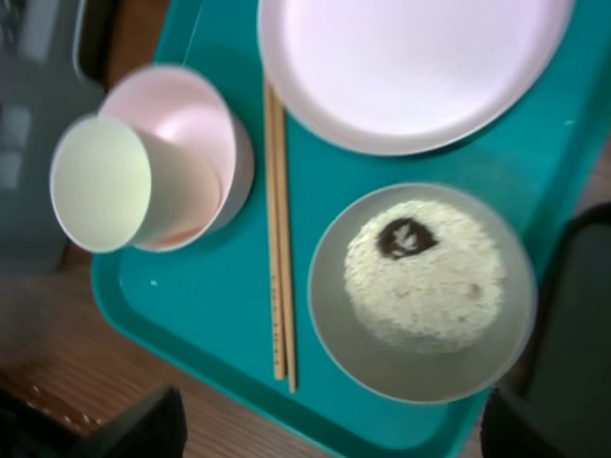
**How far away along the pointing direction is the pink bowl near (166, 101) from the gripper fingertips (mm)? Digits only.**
262

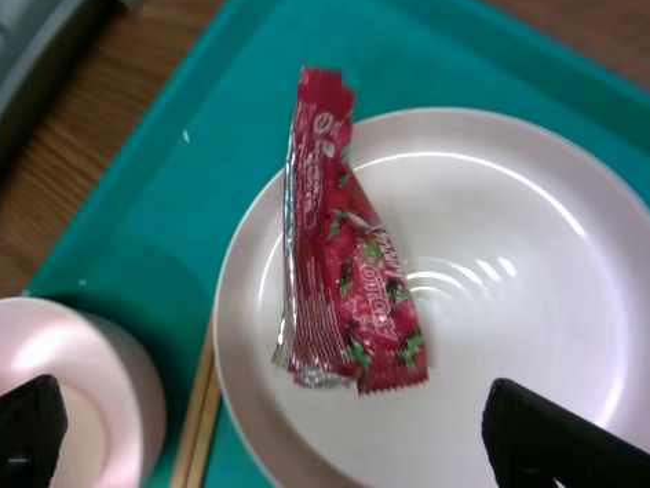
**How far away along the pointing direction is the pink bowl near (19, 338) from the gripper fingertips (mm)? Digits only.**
110

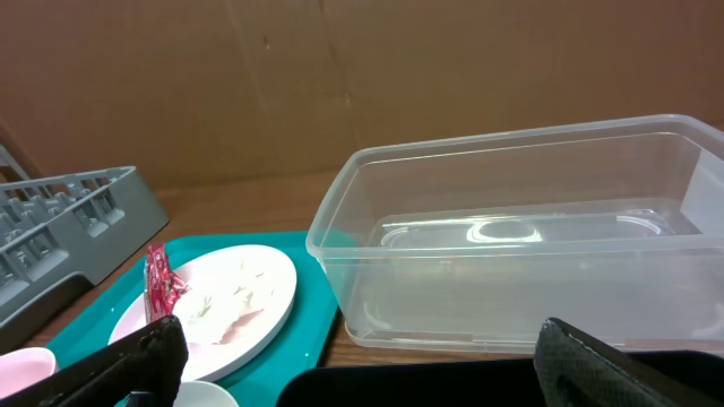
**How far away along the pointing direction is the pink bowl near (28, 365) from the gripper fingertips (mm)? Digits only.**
160

